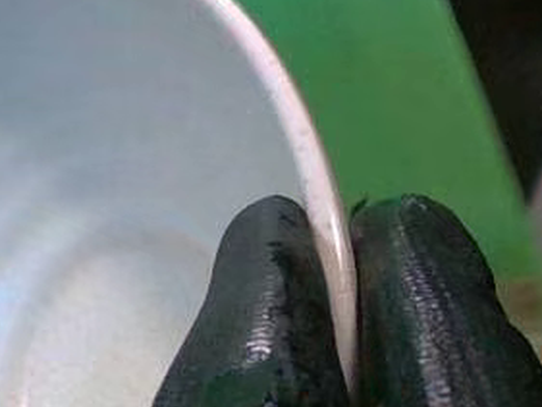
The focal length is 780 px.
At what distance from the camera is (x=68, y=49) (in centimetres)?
15.1

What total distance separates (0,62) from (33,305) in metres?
0.053

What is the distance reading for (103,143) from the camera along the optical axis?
15.9cm

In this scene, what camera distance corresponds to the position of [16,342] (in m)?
0.175

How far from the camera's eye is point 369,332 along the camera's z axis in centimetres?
7.3

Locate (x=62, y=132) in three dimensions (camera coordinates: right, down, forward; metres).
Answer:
(-0.044, -0.015, 0.164)

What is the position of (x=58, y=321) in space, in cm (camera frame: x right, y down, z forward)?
(-4.6, 2.5, 17.0)

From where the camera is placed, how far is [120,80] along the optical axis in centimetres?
14.8

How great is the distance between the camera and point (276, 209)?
0.088m

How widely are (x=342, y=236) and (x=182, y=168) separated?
70 millimetres

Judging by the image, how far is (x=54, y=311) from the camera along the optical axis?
17.1cm

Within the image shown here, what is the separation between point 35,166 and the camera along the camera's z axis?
0.558ft

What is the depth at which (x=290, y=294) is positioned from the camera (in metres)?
0.074

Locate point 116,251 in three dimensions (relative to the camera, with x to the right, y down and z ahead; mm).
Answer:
(-32, 10, 163)

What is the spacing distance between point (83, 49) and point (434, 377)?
108 mm

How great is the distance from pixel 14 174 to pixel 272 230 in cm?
10.7

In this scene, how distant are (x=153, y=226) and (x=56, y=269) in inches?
1.18
